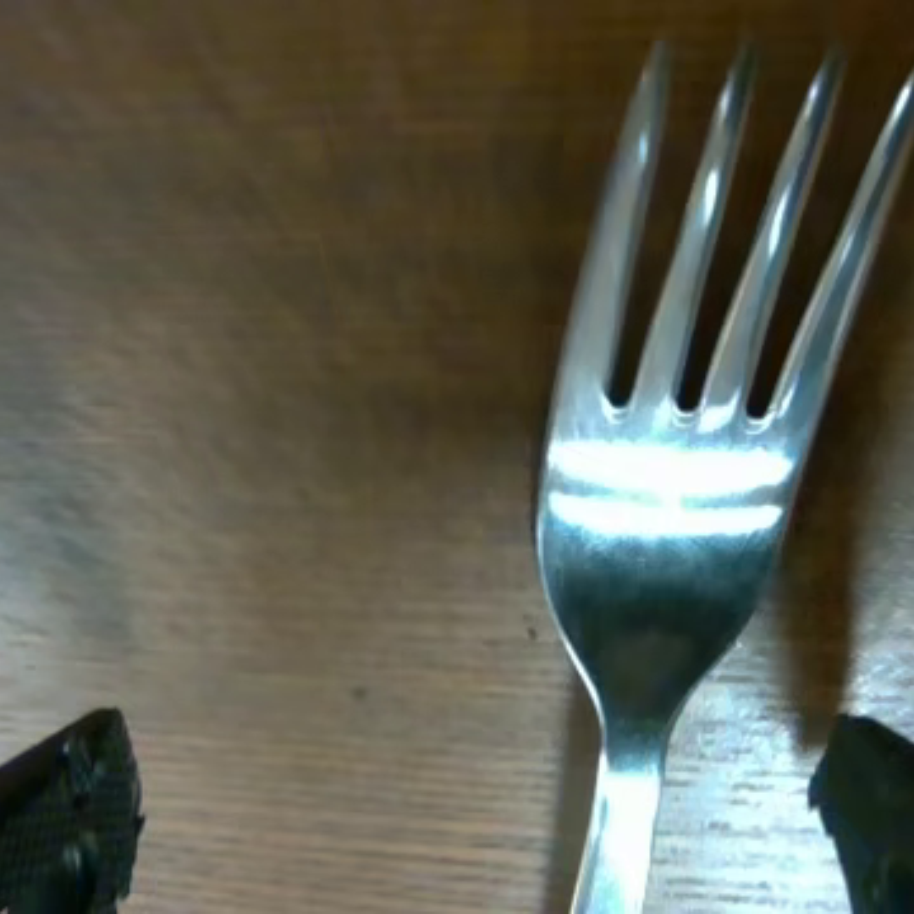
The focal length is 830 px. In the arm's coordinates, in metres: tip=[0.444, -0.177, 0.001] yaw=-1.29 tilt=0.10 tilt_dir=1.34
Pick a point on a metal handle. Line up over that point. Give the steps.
Metal handle: at (615, 867)
Going straight down, the gripper lands at: (480, 706)
Gap right in the image ≈ 0.018 m
Gap up in the image ≈ -0.021 m
Image right, in the arm's axes = (cos(yaw), sin(yaw)) = (cos(-1.29), sin(-1.29)) = (0.277, -0.961)
Image up, in the arm's axes = (-sin(yaw), cos(yaw)) = (0.961, 0.277)
Move = gap right × image right + gap up × image up = 0.018 × (0.277, -0.961) + (-0.021) × (0.961, 0.277) = (-0.015, -0.023) m
Target = tip + move = (0.444, -0.177) + (-0.015, -0.023) = (0.429, -0.200) m
Distance to move = √((-0.015)² + (-0.023)²) = 0.027 m
Already lined up (within 0.02 m)? 0.027 ≥ 0.02, so no
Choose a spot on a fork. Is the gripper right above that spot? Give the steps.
Fork: at (671, 478)
Going straight down, the gripper lands at: (480, 706)
Gap right in the image ≈ 0.019 m
Gap up in the image ≈ 0.035 m
Image right, in the arm's axes = (cos(yaw), sin(yaw)) = (cos(-1.29), sin(-1.29)) = (0.277, -0.961)
Image up, in the arm's axes = (-sin(yaw), cos(yaw)) = (0.961, 0.277)
Move = gap right × image right + gap up × image up = 0.019 × (0.277, -0.961) + 0.035 × (0.961, 0.277) = (0.039, -0.009) m
Target = tip + move = (0.444, -0.177) + (0.039, -0.009) = (0.483, -0.186) m
Distance to move = √(0.039² + (-0.009)²) = 0.040 m
Lined up (within 0.02 m)? 0.040 ≥ 0.02, so no
